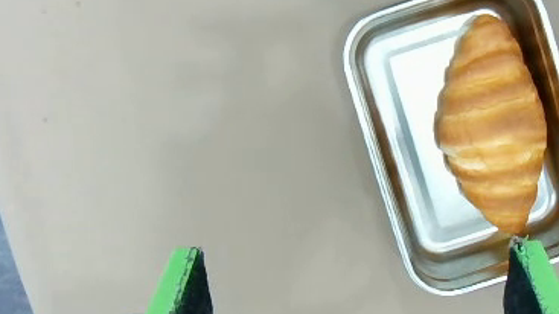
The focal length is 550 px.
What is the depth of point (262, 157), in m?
0.386
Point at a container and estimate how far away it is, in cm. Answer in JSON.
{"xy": [398, 49], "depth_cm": 36.9}
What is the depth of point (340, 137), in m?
0.382
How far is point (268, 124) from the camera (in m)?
0.383
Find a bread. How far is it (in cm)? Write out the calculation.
Pixel: (489, 121)
Edges: (491, 16), (491, 221)
Span in the image = 221 − 16 = 205 px
Physical span ≈ 13.5 cm
Depth = focal length × physical span / span in the image = 550 × 13.5 / 205 = 36.2 cm
